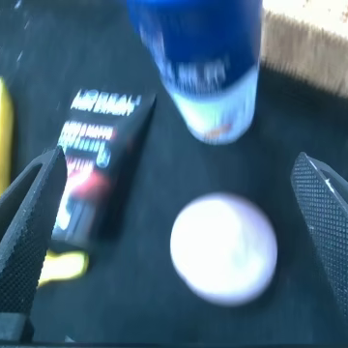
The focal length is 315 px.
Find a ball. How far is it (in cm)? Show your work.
Location: (223, 249)
Edge pixels: (223, 193), (223, 304)
Size in pixels = 304 - 193 = 111 px
Real size: about 6.9 cm
Depth = focal length * real size / size in pixels = 315 * 6.9 / 111 = 19.6 cm
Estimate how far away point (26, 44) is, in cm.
29.3
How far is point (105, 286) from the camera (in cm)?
24.9
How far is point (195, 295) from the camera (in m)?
0.230
